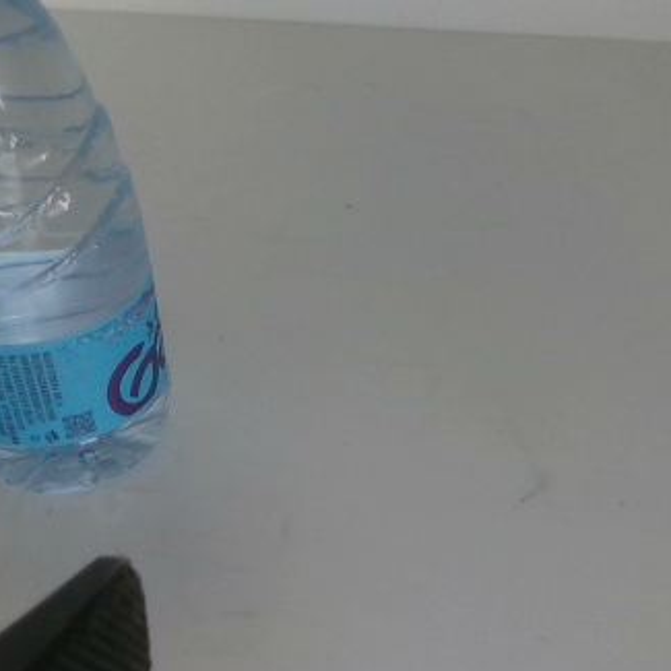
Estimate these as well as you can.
lateral offset of the bottle from the gripper fingers? Give it in mm. Number only. Positive means right. -> -94
Up or down, in the image from the gripper's camera, to point the fingers at the bottle? -> up
What forward advance puts the fingertips level with the bottle? Give it in mm. Number only. -> 120
